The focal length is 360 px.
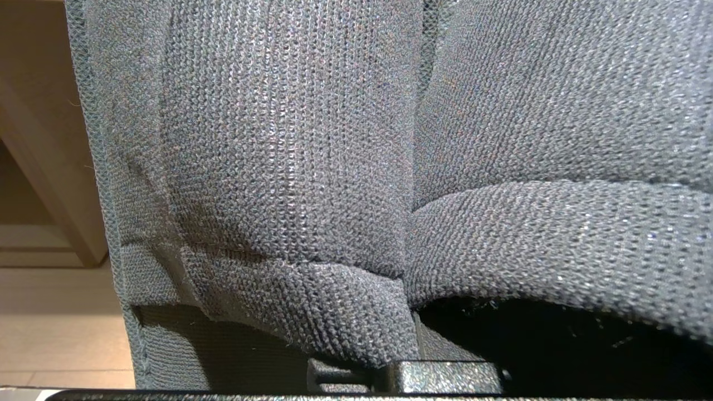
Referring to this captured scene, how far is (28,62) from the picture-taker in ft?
2.128

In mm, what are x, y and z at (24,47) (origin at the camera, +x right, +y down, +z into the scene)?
(-598, -272, 640)

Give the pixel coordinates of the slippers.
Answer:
(333, 166)

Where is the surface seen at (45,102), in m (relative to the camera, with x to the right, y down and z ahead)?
(-0.604, -0.187, 0.688)

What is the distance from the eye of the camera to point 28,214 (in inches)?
34.86

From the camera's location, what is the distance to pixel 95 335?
74.6 centimetres

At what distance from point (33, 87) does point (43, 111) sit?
0.148 feet

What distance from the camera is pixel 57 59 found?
2.340 ft

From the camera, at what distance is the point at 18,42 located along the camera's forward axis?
2.065 ft

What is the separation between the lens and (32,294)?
0.805 meters

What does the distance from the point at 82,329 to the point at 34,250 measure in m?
0.242

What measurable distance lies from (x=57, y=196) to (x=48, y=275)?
0.242m

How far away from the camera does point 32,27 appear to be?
658 mm

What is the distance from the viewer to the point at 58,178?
72.4 cm
